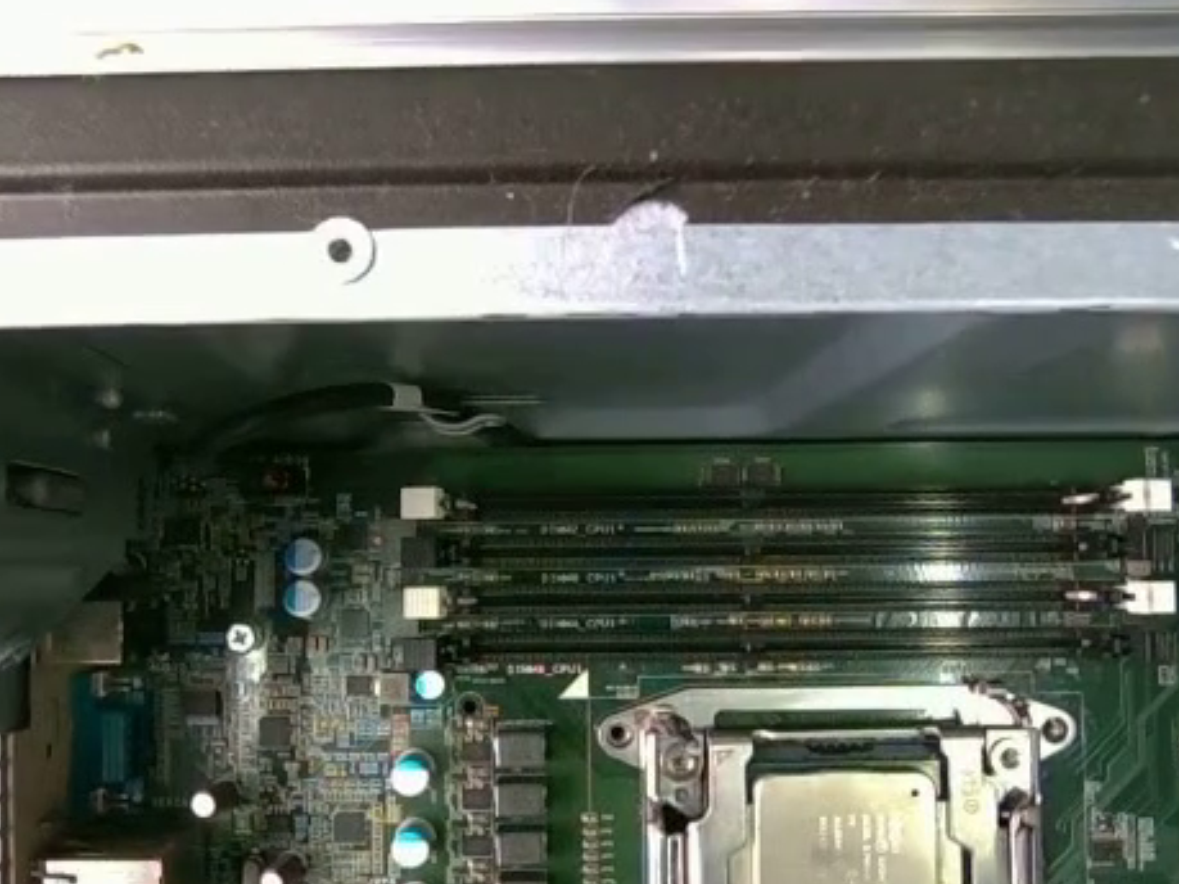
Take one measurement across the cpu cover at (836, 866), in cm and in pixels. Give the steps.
Physical span ≈ 8.4 cm
Opposite edges: (643, 870), (1041, 863)
Apparent span = √((1041 - 643)² + (870 - 863)²) = 398 px
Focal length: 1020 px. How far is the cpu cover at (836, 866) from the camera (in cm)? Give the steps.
Depth = focal length · physical span / apparent span = 1020 · 8.4 / 398 = 21.5 cm
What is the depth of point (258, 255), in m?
0.07
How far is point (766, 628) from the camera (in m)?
0.22
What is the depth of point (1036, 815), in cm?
21.3
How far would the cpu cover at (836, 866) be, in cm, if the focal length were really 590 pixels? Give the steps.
Depth = focal length · physical span / apparent span = 590 · 8.4 / 398 = 12.5 cm
